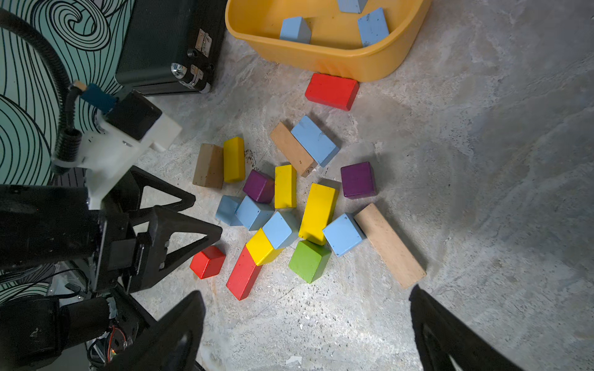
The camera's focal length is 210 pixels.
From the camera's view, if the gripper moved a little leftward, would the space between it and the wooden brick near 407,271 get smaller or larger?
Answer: larger
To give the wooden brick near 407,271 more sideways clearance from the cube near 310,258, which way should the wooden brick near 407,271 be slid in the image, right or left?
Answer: right
